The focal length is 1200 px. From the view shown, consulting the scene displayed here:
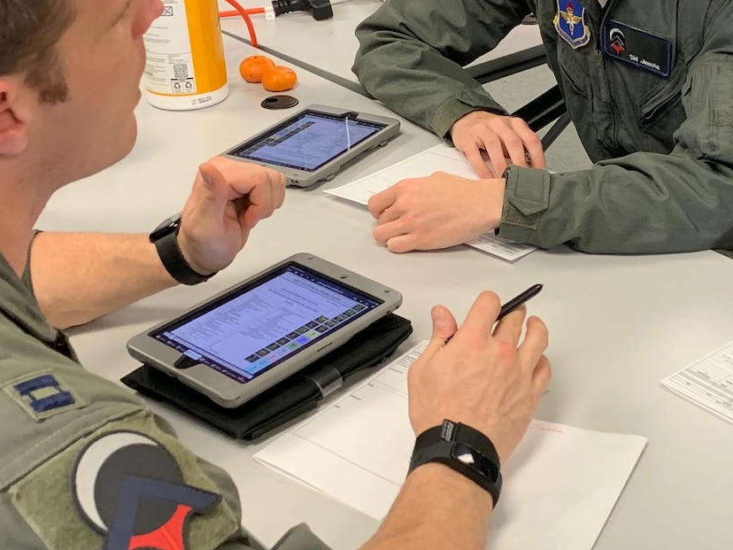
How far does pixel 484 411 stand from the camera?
42.5 inches

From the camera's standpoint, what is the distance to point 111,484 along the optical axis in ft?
2.50

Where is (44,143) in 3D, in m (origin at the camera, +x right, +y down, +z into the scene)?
(-0.23, -0.10, 0.93)

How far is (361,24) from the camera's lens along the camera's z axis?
2.05m

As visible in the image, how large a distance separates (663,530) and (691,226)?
0.55m

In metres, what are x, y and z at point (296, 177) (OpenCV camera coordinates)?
(-0.09, -0.13, 1.68)

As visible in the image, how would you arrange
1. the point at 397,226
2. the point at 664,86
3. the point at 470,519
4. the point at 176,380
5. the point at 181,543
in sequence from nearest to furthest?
the point at 181,543 < the point at 470,519 < the point at 176,380 < the point at 397,226 < the point at 664,86

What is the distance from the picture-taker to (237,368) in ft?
4.03

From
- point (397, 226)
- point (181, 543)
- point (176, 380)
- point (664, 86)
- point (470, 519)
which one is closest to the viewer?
point (181, 543)

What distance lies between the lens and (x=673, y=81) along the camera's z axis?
1.78m

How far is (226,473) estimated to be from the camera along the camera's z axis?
0.89 meters

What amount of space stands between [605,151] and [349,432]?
3.27ft

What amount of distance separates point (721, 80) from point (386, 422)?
2.36ft

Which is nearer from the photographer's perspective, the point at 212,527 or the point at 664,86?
the point at 212,527

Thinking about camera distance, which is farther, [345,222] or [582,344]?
[345,222]

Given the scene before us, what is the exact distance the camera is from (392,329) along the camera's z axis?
4.22 feet

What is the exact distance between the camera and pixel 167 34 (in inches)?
75.6

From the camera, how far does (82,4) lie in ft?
2.99

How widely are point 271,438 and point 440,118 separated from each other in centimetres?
74

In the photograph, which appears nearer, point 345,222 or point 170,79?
point 345,222

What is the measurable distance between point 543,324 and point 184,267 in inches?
16.4

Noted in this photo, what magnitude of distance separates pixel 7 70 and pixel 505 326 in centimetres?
54

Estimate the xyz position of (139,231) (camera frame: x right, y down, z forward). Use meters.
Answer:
(-0.28, -0.06, 1.60)
